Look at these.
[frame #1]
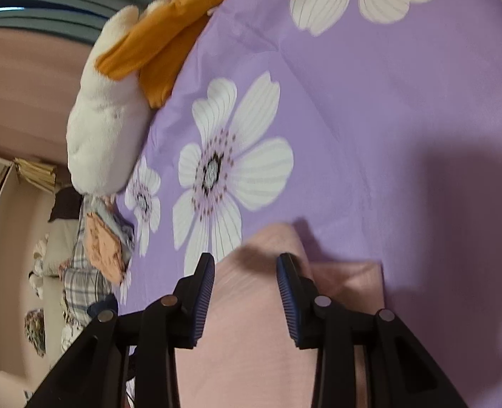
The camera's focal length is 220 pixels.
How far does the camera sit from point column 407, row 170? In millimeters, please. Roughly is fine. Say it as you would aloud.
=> ninety-two millimetres
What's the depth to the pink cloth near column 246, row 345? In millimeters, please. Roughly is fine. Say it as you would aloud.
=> one hundred forty-four millimetres
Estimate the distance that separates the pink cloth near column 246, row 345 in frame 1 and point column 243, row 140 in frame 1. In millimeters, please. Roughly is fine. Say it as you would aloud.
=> one hundred ninety-one millimetres
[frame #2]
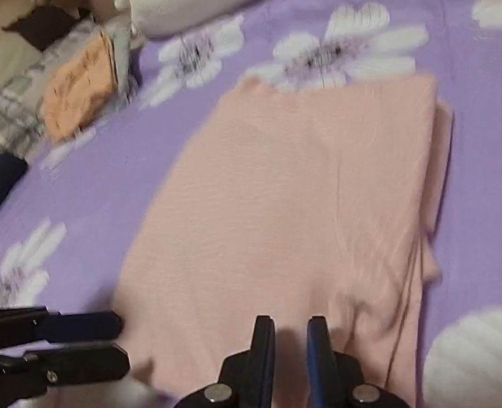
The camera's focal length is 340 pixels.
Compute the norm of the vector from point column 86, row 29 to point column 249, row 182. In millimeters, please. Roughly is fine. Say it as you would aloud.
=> one thousand five hundred twenty millimetres
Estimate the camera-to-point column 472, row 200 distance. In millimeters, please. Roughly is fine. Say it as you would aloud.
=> one hundred sixty-five millimetres
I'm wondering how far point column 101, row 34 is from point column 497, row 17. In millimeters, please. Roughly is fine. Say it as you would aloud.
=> seven hundred fifty-one millimetres
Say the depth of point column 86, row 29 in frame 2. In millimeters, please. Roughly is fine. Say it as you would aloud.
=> one thousand two hundred seventy-six millimetres
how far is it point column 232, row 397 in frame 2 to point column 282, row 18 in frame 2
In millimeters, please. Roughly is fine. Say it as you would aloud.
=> five hundred twenty-seven millimetres
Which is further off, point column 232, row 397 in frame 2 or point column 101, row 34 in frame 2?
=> point column 101, row 34 in frame 2
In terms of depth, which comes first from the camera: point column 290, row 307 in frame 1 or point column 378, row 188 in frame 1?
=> point column 290, row 307 in frame 1
